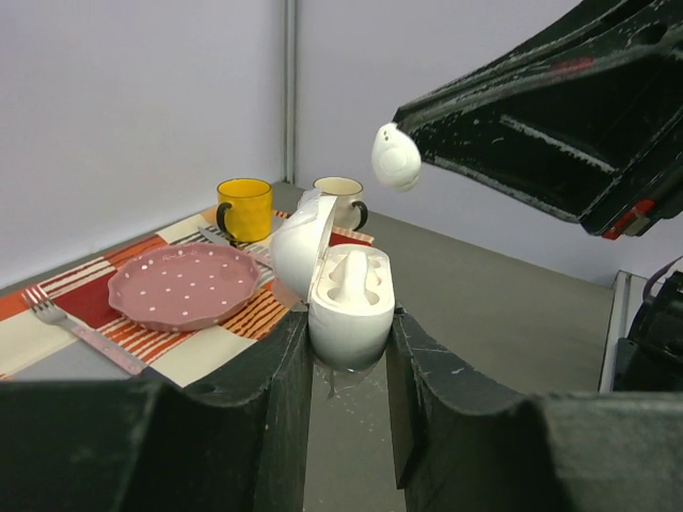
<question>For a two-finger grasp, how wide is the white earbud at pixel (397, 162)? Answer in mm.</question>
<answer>approximately 16 mm</answer>
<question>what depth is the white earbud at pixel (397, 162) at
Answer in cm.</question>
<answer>approximately 13.4 cm</answer>
